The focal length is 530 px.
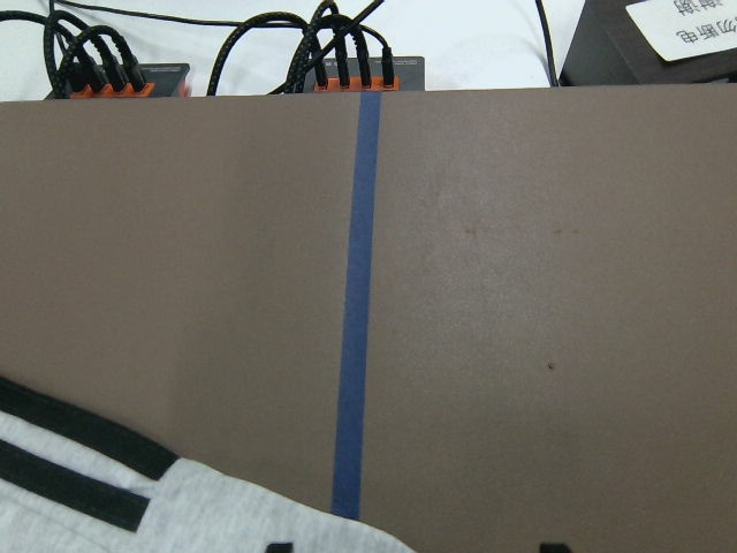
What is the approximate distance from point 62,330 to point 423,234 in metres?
0.161

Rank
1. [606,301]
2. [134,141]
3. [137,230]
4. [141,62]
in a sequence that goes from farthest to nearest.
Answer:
1. [141,62]
2. [134,141]
3. [137,230]
4. [606,301]

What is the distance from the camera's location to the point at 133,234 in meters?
0.245

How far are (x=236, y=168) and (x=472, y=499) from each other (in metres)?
0.178

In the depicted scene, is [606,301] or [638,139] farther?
[638,139]

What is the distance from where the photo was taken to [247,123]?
0.874 ft

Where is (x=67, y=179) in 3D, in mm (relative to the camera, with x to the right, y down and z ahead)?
(-148, -47, 260)

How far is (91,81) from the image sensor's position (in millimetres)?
359

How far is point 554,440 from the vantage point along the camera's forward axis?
198 mm

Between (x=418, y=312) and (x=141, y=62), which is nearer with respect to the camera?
(x=418, y=312)

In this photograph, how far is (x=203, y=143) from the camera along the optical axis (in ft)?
0.865

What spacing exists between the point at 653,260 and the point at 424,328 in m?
0.101

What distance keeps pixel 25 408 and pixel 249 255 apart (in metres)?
0.106

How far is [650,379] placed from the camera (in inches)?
8.04

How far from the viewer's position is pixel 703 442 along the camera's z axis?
19.4 cm

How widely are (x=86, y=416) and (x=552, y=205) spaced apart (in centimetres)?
21.3

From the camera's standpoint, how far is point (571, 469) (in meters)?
0.193

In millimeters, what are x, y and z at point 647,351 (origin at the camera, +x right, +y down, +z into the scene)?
(109, 30, 208)

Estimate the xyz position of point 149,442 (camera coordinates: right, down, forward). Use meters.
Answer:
(-0.085, 0.065, 0.205)

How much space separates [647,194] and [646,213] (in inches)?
0.40

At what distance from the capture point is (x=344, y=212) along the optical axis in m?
0.243

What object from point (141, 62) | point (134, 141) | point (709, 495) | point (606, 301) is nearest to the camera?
point (709, 495)

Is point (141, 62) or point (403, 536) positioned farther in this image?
point (141, 62)
